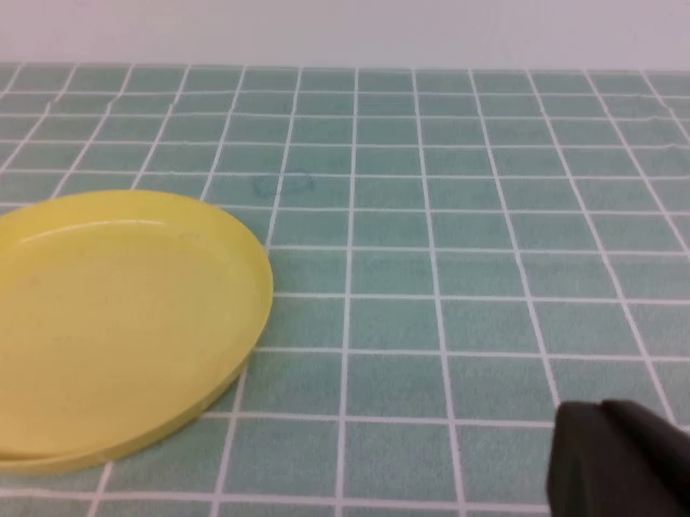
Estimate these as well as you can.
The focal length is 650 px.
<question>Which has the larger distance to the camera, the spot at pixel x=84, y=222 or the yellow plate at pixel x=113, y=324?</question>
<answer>The spot at pixel x=84, y=222</answer>
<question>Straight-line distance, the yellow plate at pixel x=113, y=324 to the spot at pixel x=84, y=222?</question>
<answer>9.3 centimeters</answer>
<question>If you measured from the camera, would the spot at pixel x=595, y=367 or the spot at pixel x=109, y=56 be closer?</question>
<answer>The spot at pixel x=595, y=367</answer>
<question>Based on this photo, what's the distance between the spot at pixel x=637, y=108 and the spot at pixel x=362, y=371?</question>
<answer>34.4 centimeters</answer>
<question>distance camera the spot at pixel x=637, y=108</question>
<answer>51.4 centimeters</answer>
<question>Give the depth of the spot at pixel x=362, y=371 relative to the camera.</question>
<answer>32.0 centimeters</answer>
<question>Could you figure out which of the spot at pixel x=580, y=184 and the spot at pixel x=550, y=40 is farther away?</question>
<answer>The spot at pixel x=550, y=40</answer>
